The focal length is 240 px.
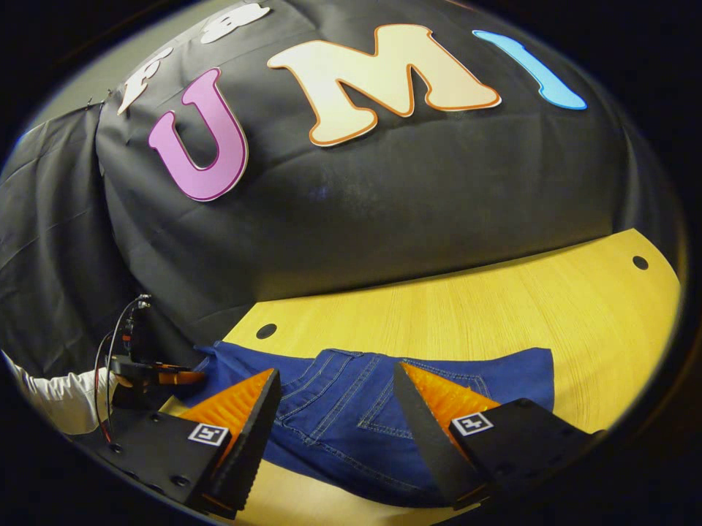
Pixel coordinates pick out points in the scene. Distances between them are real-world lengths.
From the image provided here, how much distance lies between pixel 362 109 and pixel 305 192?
19.8 centimetres

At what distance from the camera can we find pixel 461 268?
44.3cm

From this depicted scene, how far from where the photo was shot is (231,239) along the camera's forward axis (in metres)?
0.478

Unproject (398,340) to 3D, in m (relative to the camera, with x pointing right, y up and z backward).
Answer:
(0.077, -0.138, -0.350)

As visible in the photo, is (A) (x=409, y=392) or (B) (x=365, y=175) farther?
(B) (x=365, y=175)

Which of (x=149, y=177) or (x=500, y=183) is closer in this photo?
(x=500, y=183)

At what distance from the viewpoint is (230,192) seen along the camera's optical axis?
41.3 centimetres

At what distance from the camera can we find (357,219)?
413mm

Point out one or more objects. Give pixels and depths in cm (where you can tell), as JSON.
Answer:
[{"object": "white sleeve", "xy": [62, 397]}, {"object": "back pocket", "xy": [393, 411], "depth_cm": 20.7}]

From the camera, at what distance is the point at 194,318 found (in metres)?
0.666

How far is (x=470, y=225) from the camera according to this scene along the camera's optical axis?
0.385 meters

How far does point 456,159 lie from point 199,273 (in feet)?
2.214

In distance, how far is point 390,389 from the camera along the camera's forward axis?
239 millimetres

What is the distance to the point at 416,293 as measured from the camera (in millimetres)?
446

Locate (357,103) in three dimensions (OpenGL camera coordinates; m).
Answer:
(0.017, 0.300, -0.302)

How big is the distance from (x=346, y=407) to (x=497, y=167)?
1.544 feet

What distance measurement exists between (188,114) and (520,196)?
706mm

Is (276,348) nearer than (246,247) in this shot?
Yes
